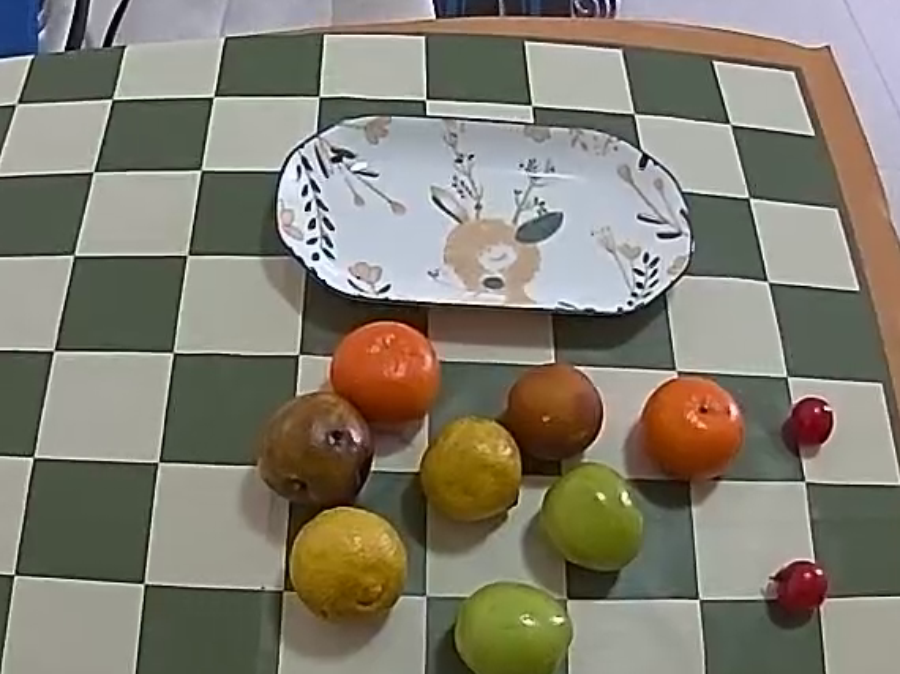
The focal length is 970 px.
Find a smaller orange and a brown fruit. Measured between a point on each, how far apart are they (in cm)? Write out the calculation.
Smaller orange: pixel (381, 370), depth ≈ 56.1 cm
Brown fruit: pixel (556, 412), depth ≈ 55.2 cm
Offset in the image plane ≈ 10.4 cm
Depth offset = 56.1 − 55.2 = 0.9 cm
Total distance = √(offset in the image plane² + depth offset²) = √(10.4² + 0.9²) = 10.4 cm
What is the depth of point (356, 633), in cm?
53.8
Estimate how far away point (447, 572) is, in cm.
55.3
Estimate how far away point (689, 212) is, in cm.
66.0
